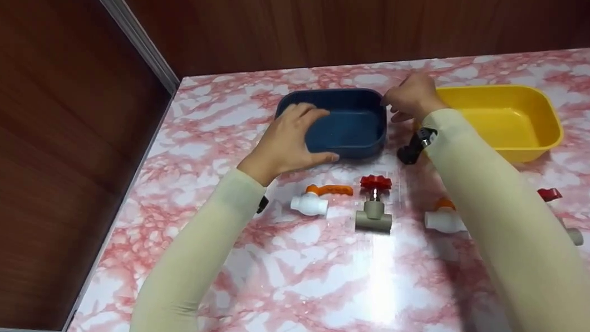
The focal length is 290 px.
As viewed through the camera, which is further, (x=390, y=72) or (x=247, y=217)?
(x=390, y=72)

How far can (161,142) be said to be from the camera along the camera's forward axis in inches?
30.88

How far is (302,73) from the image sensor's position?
2.676ft

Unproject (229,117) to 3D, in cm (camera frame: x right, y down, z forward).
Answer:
(-17.3, -12.9, 78.0)

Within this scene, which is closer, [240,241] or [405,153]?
[405,153]

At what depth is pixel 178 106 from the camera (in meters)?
0.84

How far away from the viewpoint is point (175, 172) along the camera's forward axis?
28.39 inches

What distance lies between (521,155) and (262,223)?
1.733 ft

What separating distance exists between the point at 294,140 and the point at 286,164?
0.04 meters

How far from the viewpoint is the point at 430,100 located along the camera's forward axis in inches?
18.09

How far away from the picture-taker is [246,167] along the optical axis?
458 mm

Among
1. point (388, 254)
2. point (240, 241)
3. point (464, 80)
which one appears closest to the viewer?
point (388, 254)

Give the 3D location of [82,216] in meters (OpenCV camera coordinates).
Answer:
(-0.479, 0.112, 0.676)

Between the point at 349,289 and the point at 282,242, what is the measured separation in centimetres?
15.1

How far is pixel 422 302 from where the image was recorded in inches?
18.74

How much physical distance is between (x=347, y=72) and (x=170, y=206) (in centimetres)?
55.7

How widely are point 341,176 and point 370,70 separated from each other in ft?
1.10

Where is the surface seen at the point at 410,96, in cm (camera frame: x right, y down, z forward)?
(19.4, -11.6, 48.4)

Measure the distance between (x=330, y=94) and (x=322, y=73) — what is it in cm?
14.5

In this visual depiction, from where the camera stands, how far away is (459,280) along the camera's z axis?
0.48 m

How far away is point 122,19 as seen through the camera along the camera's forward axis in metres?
0.73

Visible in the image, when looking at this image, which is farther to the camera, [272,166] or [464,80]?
[464,80]

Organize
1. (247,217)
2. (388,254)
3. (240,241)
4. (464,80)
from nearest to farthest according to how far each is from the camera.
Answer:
(247,217) → (388,254) → (240,241) → (464,80)
